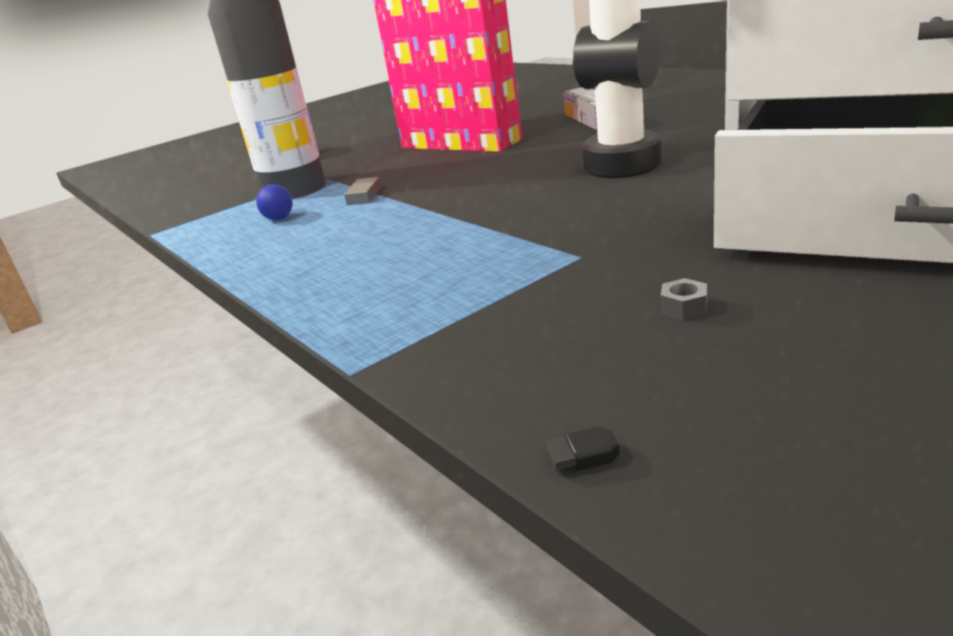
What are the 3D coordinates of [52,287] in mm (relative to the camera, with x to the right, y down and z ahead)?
(-1878, -134, 3158)

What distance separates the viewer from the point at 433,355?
53.2 centimetres

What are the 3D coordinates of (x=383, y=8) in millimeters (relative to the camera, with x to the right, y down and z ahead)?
(-129, -432, 996)

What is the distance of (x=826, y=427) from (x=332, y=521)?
1.35 meters

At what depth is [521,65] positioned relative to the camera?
159.7cm

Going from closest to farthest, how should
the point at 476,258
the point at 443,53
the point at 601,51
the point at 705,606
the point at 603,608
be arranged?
the point at 705,606
the point at 476,258
the point at 601,51
the point at 443,53
the point at 603,608

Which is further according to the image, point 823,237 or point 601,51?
point 601,51

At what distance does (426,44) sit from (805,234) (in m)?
0.62

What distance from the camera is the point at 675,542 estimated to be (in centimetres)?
34.3

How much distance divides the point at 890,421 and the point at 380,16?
0.86 meters

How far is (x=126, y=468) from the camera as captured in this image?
1874 mm

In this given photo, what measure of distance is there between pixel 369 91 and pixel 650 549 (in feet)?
4.68

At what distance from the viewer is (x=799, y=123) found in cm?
68.3

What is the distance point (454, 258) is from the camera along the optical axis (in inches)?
27.04

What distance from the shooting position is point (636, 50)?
752 mm

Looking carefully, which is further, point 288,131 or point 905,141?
point 288,131

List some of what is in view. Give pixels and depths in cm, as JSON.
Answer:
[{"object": "ball", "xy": [274, 202], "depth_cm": 84.5}]

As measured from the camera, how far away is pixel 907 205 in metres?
0.48
